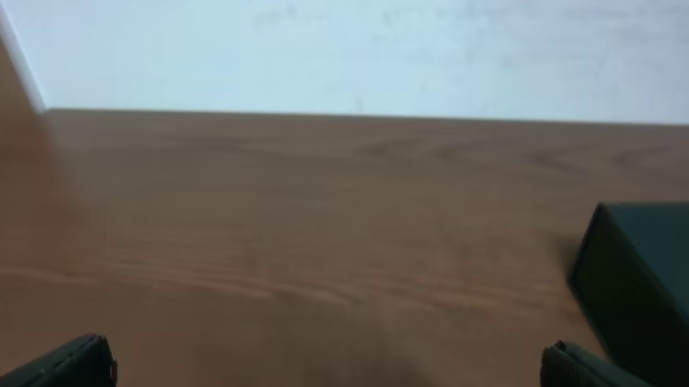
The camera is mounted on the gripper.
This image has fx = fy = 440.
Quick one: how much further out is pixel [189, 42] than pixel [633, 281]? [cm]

Around 32.2cm

